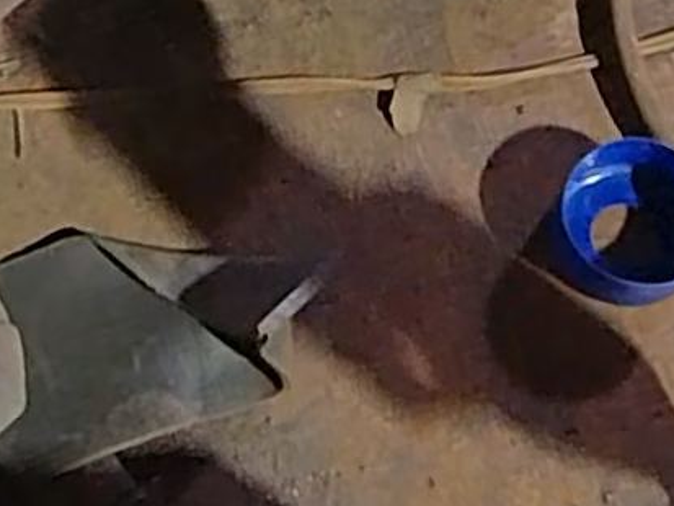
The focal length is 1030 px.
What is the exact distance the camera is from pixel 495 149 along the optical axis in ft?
1.819

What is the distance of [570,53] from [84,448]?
1.098ft

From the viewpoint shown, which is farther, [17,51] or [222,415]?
[17,51]

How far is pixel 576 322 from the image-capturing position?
20.53 inches

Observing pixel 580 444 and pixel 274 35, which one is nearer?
pixel 580 444

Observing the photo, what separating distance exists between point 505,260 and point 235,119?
164 mm

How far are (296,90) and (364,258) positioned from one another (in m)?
0.105

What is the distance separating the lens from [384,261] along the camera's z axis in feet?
1.753

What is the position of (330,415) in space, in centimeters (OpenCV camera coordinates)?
(-0.3, 8.0, 50.8)

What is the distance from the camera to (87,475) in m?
0.491

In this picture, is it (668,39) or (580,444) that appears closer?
(580,444)

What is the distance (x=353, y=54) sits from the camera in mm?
574

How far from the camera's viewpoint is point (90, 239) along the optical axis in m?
0.532

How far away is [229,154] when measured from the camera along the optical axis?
554 millimetres

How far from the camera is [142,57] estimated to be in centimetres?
57.8

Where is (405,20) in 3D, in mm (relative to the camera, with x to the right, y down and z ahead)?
(39, -132, 583)

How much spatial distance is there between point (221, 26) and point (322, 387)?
214 mm

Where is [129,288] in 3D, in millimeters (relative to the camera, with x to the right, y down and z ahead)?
(-104, 18, 520)

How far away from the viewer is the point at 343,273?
531mm

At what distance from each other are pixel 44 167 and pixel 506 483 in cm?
29.2

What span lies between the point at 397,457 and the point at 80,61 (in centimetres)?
28.2
